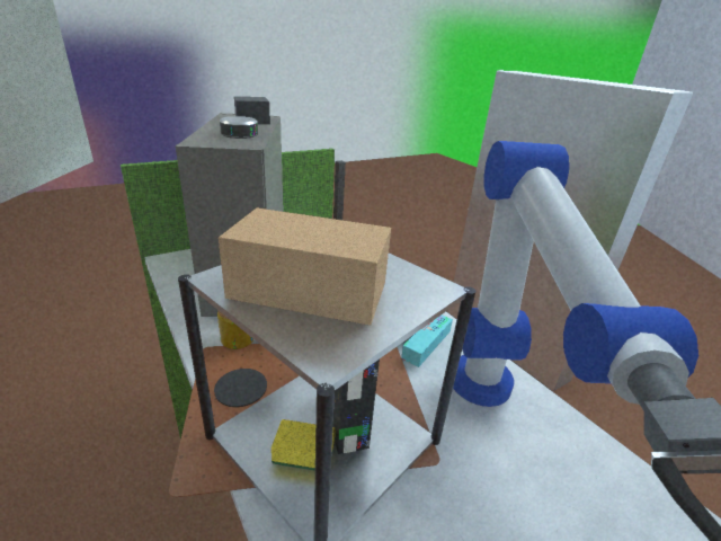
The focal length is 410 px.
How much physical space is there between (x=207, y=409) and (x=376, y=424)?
0.995ft

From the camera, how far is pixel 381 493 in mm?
656

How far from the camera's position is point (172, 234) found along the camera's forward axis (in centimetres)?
131.1

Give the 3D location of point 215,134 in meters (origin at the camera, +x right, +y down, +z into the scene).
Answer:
(-0.336, -0.315, 0.957)

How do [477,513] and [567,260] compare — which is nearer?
[567,260]

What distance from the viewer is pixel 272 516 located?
62.5 cm

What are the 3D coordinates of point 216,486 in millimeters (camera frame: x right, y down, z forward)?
(-230, 345, 659)

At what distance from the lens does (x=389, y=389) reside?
86.7 cm

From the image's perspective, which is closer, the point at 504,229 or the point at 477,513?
the point at 477,513

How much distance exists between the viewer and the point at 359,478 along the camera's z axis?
676mm

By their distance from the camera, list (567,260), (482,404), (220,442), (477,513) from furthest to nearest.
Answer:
(482,404)
(220,442)
(477,513)
(567,260)

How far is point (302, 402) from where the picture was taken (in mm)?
806

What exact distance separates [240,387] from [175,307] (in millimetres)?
364

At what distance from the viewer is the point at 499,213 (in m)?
0.738

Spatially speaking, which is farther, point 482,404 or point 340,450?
point 482,404

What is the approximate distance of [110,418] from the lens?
5.990 ft

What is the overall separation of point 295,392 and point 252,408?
88 millimetres

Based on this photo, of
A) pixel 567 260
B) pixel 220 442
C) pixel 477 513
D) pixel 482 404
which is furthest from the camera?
pixel 482 404

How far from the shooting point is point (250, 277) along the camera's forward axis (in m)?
0.515

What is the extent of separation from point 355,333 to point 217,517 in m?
1.380

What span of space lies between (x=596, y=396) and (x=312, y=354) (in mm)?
2191

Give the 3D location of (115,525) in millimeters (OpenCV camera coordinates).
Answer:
(-856, 891, 1440)

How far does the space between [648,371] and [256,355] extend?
0.735 m
